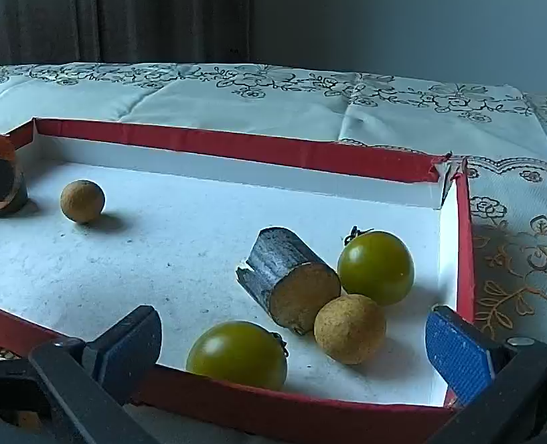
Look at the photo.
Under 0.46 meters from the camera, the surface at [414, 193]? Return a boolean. true
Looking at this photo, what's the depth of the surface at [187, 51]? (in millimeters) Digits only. 1246
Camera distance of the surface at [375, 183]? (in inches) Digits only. 12.2
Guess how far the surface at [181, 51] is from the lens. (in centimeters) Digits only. 124.1
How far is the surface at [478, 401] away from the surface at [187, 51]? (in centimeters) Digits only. 129.2
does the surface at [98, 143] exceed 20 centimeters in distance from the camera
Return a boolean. true
